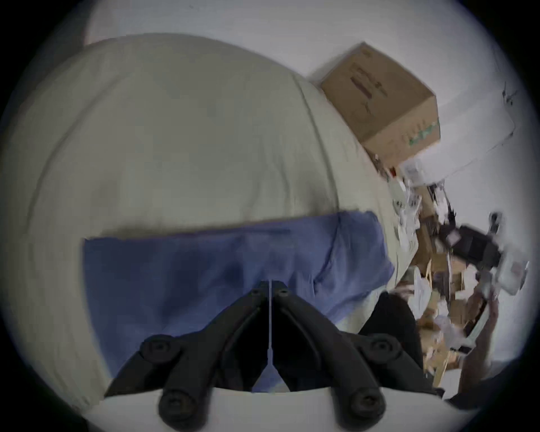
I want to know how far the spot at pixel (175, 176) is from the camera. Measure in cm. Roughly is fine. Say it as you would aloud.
Fifteen centimetres.
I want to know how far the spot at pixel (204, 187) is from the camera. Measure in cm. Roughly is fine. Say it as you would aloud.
Sixteen centimetres.
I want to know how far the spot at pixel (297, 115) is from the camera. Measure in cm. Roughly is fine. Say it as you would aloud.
Thirty-six centimetres.
